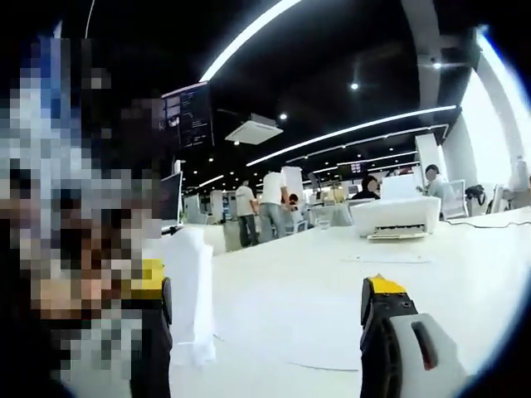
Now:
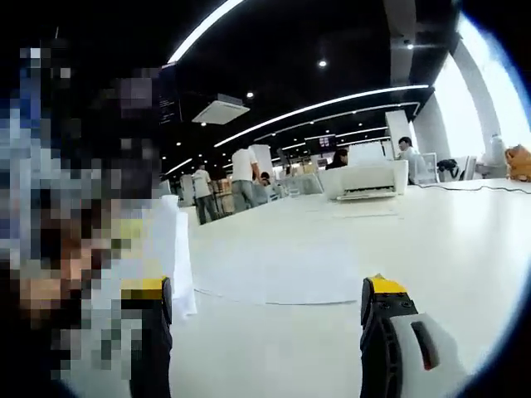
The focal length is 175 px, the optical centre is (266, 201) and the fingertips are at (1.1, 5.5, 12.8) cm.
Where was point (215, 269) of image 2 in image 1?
[234, 314]
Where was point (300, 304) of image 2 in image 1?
[317, 368]
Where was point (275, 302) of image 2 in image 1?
[293, 362]
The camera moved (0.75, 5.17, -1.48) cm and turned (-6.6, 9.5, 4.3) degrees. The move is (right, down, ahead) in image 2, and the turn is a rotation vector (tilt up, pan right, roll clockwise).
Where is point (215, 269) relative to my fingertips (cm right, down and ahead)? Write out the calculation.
In image 1: (234, 314)
Lens distortion: too large to triangulate
Estimated depth: about 28.3 cm
Right of the camera: about -9.0 cm
Down from the camera: about 12.1 cm
Offset = (right, down, depth) - fingertips = (-9.0, 12.1, 28.3) - (1.1, 5.5, 12.8) = (-10.1, 6.6, 15.5) cm
Would closing now pinch that exact spot? no
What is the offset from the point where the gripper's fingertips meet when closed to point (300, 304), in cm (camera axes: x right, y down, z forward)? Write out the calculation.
In image 1: (317, 368)
Lens distortion: too large to triangulate
Estimated depth: about 16.2 cm
Right of the camera: about 3.7 cm
Down from the camera: about 11.1 cm
Offset = (right, down, depth) - fingertips = (3.7, 11.1, 16.2) - (1.1, 5.5, 12.8) = (2.6, 5.6, 3.4) cm
Would closing now pinch that exact spot? no
